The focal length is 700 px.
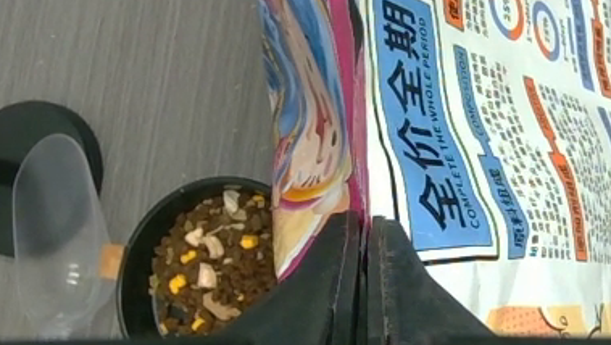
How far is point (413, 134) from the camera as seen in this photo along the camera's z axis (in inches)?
7.10

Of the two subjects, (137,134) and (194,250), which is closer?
(194,250)

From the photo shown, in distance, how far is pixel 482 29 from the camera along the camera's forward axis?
8.90 inches

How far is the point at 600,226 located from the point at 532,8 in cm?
8.6

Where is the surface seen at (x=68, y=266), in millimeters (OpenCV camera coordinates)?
(-154, 61, 476)

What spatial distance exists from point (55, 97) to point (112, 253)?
14.7 centimetres

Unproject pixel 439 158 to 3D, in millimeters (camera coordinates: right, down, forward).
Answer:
(36, -4, 185)

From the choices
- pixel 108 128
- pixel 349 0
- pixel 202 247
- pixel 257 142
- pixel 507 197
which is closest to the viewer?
pixel 349 0

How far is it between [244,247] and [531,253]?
0.236m

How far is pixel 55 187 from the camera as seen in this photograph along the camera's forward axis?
465mm

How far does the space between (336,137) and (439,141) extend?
31 mm

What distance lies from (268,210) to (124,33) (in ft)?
0.622

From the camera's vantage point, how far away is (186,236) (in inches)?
16.97

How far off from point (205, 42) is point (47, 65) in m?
0.125

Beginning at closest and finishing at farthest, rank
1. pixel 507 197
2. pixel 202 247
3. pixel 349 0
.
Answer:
pixel 349 0, pixel 507 197, pixel 202 247

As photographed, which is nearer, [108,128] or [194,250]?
[194,250]

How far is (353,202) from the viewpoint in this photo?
16.0 cm

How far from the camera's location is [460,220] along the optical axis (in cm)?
17.8

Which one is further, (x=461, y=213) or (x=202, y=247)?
(x=202, y=247)

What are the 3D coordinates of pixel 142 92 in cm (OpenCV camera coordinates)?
(-11.3, -5.6, 50.0)

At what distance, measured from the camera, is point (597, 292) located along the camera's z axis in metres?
0.232

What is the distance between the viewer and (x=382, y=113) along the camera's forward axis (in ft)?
0.566

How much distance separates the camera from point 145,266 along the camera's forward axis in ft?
1.445
